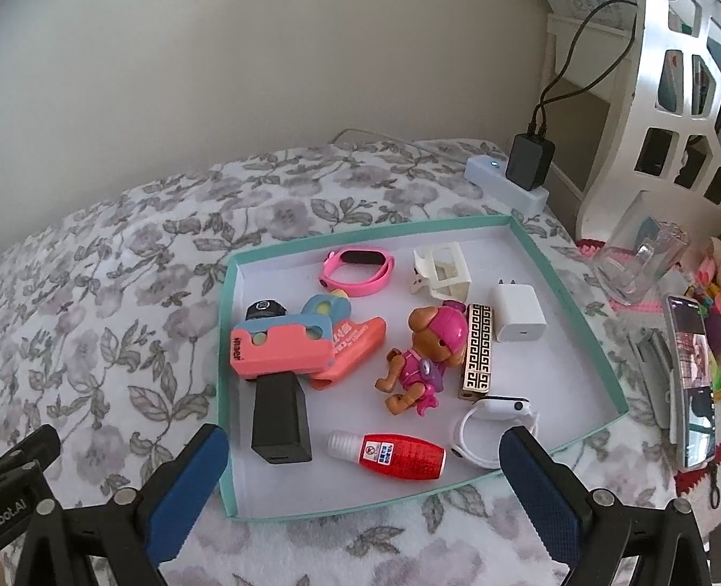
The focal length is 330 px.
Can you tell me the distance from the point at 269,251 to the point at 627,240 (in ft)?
1.272

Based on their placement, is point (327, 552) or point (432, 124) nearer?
point (327, 552)

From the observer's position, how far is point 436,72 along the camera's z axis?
0.464 metres

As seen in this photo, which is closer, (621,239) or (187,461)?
(187,461)

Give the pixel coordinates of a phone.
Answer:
[691,381]

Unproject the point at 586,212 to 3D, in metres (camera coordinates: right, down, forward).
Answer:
(0.286, -0.111, 0.341)

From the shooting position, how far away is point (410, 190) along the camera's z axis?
410mm

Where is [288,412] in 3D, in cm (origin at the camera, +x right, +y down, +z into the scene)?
(-4.4, 7.1, 18.5)

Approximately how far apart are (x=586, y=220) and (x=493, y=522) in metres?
0.369

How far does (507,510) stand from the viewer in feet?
0.555

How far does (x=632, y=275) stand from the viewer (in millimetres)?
292

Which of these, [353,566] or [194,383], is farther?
[194,383]

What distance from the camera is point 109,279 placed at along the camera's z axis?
1.129 feet

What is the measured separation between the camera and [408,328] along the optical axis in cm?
26.8

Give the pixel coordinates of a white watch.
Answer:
(493, 423)

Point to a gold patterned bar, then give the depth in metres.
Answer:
(477, 350), 0.233 metres

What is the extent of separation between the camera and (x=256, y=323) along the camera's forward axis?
0.720 ft

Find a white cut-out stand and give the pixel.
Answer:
[676, 88]

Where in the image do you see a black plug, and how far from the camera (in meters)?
(526, 167), 0.345 meters

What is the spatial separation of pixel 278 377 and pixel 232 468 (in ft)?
0.247

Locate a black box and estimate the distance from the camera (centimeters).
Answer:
[281,419], 18.2 centimeters

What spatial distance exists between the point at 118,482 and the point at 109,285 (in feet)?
0.853

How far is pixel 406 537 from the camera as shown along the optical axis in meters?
0.165
